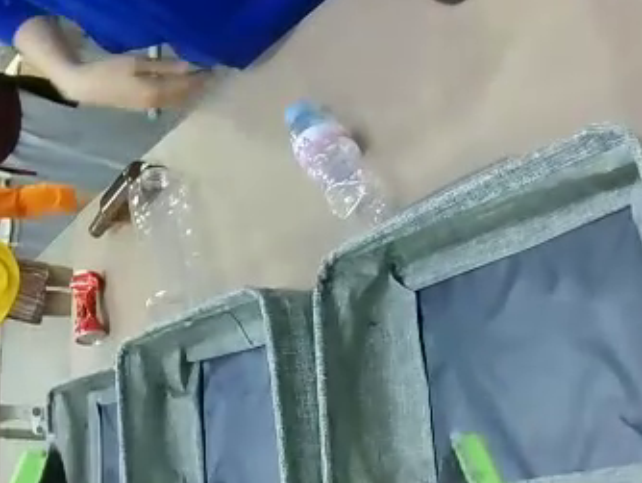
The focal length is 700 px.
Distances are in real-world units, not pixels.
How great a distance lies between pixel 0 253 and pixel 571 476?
2.52 m

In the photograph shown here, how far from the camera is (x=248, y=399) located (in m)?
0.73

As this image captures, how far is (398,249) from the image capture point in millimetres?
541

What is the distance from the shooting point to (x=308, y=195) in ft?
2.36

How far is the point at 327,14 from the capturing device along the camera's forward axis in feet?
2.43

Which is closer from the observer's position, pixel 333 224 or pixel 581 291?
pixel 581 291

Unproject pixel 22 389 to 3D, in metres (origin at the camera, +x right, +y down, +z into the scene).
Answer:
(-1.068, 0.531, 2.298)

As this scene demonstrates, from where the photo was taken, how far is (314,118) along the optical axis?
668 millimetres

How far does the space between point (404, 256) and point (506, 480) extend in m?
0.19

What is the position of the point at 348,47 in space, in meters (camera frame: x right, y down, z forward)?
(0.032, -0.201, 0.704)

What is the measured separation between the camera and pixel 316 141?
63.9cm

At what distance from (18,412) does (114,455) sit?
1468mm

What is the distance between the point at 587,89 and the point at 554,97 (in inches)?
1.15

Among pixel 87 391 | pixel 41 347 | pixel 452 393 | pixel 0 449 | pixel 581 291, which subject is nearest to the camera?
pixel 581 291

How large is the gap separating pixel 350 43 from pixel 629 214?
1.219 ft

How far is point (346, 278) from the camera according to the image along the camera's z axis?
559mm

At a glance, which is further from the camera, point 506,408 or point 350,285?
point 350,285

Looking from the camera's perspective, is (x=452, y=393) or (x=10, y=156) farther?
(x=10, y=156)

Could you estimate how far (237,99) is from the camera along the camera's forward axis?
0.86 m

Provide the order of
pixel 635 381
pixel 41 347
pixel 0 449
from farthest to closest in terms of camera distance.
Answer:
pixel 41 347, pixel 0 449, pixel 635 381

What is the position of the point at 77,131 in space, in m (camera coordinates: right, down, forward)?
(-0.812, -0.377, 2.226)

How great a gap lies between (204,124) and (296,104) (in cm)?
25.8

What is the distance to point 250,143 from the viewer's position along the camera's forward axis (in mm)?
819
